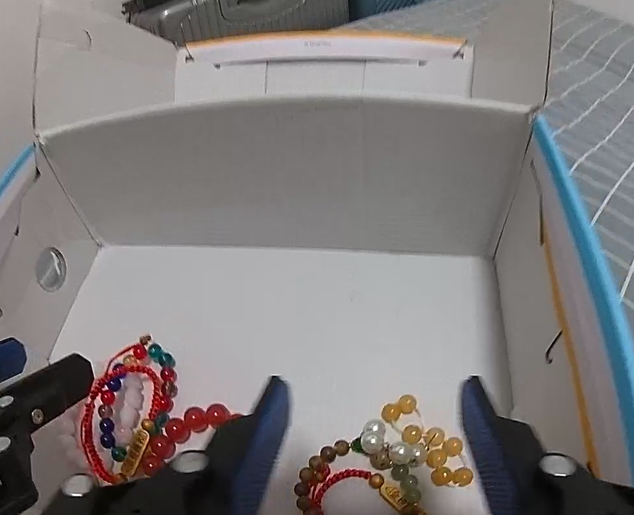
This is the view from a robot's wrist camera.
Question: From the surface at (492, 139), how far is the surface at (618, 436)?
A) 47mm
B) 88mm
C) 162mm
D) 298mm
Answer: C

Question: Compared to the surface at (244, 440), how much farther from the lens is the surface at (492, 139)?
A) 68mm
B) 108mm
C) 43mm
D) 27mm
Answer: B

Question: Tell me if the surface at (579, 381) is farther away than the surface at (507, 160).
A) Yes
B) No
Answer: B

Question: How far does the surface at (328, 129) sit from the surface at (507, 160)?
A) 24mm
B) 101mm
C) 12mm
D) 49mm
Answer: B

